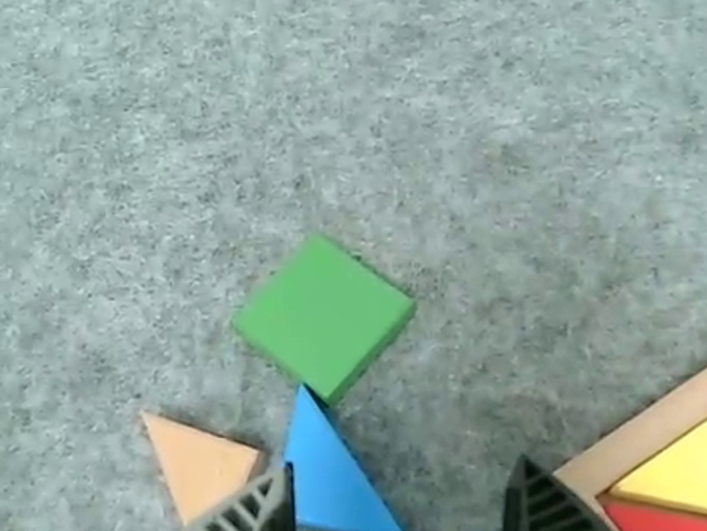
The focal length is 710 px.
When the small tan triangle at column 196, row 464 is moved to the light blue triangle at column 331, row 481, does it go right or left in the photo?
right
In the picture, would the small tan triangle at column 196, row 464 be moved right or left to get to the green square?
right
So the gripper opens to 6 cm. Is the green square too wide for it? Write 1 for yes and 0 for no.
0
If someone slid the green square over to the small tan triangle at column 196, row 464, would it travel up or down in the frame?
down
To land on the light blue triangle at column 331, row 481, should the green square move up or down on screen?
down
